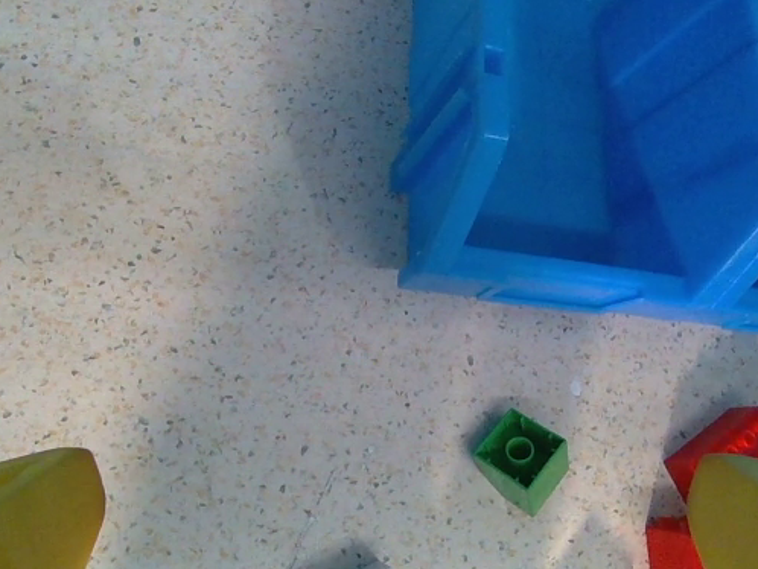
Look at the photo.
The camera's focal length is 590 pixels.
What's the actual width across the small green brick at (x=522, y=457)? 38 mm
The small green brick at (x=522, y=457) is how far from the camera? 286 mm
